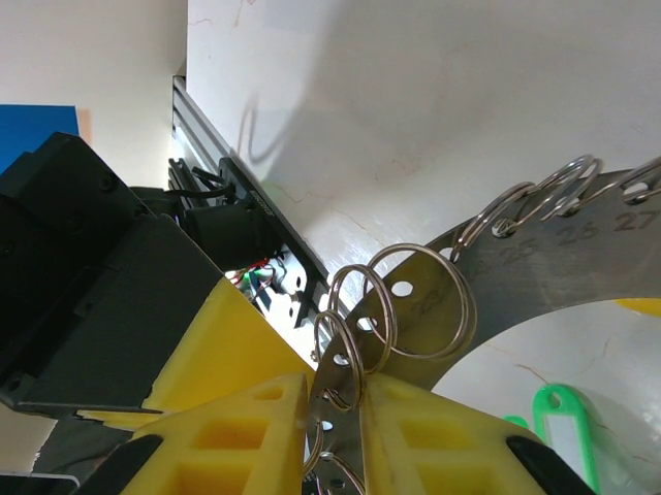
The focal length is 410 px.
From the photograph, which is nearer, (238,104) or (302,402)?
(302,402)

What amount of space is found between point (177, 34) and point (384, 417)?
0.591 meters

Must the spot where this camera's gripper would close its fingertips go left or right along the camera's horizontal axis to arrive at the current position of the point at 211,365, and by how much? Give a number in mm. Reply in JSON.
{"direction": "left", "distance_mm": 29}

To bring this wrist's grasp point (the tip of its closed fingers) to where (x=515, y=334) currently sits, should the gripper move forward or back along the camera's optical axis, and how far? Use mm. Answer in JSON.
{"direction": "forward", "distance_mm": 84}

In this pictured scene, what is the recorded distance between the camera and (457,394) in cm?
21.3

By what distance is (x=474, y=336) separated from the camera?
8.6 cm

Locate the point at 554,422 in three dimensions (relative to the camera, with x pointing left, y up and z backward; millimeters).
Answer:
(-94, -73, -168)

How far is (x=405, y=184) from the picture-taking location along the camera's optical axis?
0.220m

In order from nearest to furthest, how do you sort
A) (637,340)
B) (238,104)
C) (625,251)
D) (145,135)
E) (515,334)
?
(625,251) → (637,340) → (515,334) → (238,104) → (145,135)

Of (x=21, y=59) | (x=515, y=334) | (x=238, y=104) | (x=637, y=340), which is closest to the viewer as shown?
(x=637, y=340)

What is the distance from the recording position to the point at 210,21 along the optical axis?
0.418 m

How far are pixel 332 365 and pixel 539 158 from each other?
0.121 meters

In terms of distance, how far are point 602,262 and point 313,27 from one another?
0.252m

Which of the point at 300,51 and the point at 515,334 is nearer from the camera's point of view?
the point at 515,334

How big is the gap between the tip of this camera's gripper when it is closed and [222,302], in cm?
3.4

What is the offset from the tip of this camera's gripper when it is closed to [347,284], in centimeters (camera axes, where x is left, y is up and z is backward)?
(-1.2, 0.8, -18.8)

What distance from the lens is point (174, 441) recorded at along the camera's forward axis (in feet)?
0.204

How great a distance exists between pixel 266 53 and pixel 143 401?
0.306 meters

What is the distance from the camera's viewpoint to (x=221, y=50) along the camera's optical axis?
40.4 centimetres

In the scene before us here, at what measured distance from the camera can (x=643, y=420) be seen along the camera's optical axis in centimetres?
14.1

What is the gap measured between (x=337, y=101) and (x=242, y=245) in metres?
0.152

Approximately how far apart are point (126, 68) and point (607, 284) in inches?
23.51

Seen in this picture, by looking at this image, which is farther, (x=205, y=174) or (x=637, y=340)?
(x=205, y=174)

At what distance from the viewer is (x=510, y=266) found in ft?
0.258

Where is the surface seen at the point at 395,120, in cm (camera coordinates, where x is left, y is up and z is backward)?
(-3.6, 6.9, -21.9)

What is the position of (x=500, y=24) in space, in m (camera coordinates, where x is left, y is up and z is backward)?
(-0.069, 0.090, -0.161)

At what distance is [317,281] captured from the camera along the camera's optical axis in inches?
12.53
